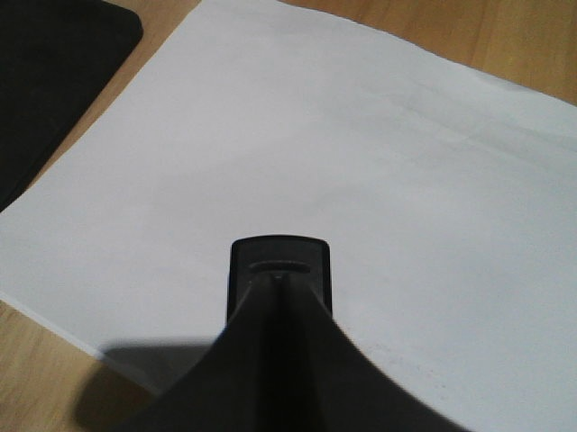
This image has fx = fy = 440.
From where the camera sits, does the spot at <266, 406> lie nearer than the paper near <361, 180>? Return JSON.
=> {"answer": true}
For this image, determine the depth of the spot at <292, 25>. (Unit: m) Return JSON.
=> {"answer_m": 0.288}
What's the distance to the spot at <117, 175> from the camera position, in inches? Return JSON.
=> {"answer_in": 9.3}
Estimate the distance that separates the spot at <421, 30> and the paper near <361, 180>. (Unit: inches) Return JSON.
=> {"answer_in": 4.7}
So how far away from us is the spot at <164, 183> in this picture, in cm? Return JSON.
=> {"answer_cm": 23.3}
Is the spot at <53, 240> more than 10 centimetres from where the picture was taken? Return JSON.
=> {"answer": true}
